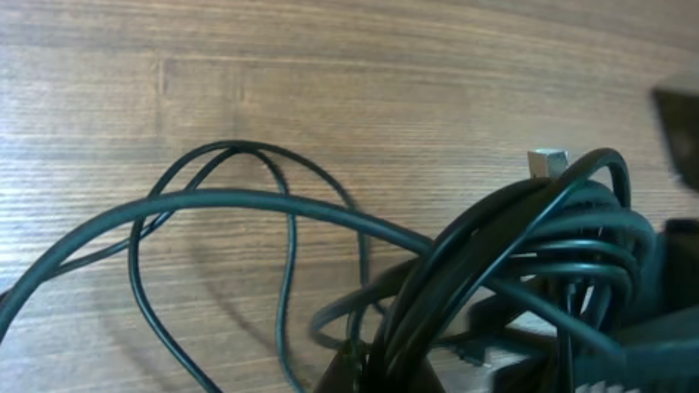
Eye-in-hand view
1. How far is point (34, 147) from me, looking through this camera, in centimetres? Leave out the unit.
21.9
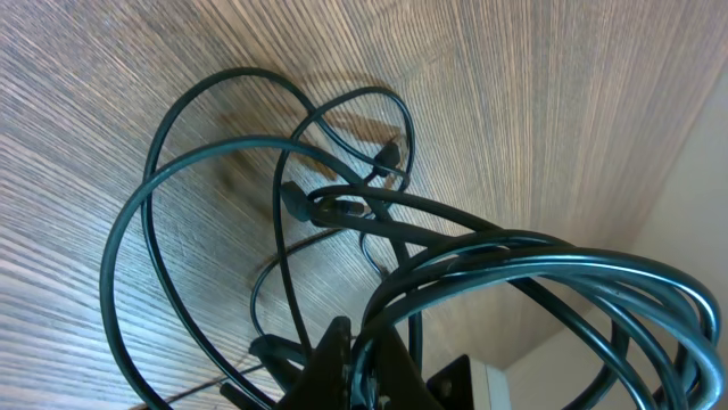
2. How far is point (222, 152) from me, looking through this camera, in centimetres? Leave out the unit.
16.6
